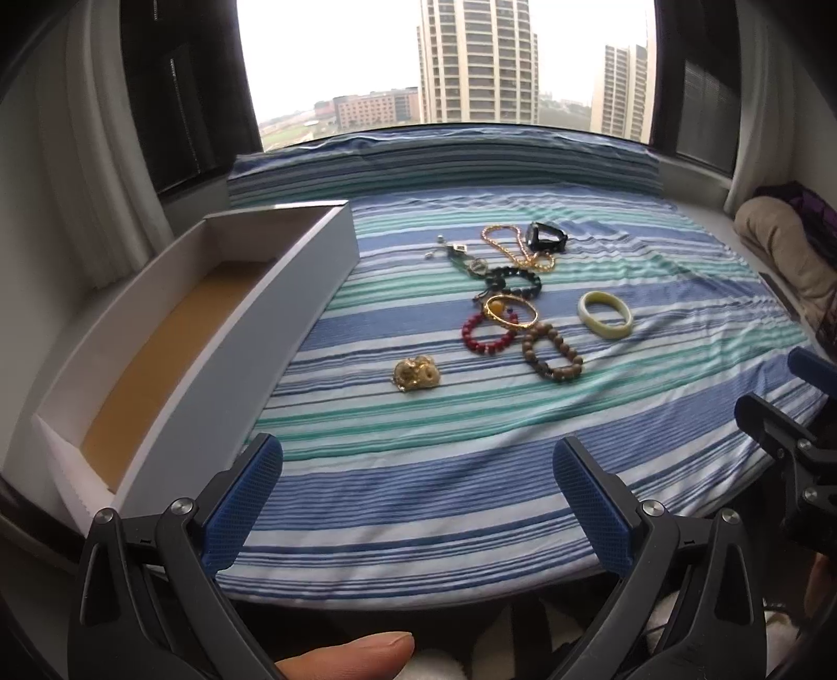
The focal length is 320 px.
Query: The gold pendant at 416,374 and the long white box at 220,335: which is further from the camera?
Result: the gold pendant
Query: If I drew a straight line from the long white box at 220,335 to the striped sheet at 471,471, how long would it be, in inches? Write numbers in words.
Result: ten inches
Query: How wide does the gold pendant at 416,374 measure, in inches? Write numbers in words.
Result: two inches
